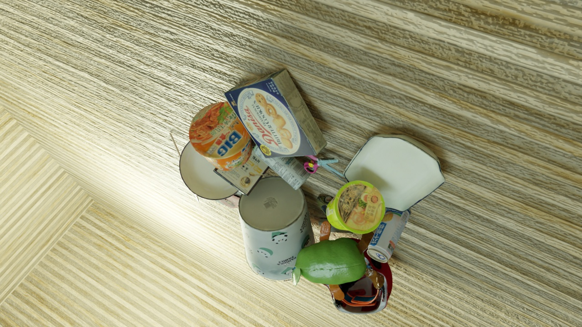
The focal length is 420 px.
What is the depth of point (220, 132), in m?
0.96
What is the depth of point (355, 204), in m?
0.87
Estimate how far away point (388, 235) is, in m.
0.92
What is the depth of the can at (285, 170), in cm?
101.7
